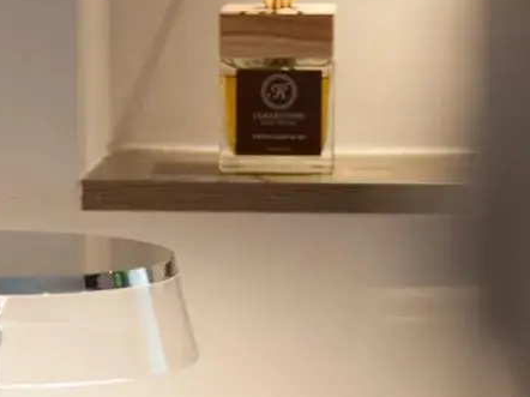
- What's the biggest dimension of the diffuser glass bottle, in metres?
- 0.11 metres.
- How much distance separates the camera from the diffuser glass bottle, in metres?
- 2.07 metres.
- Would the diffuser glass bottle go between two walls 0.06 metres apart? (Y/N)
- N.
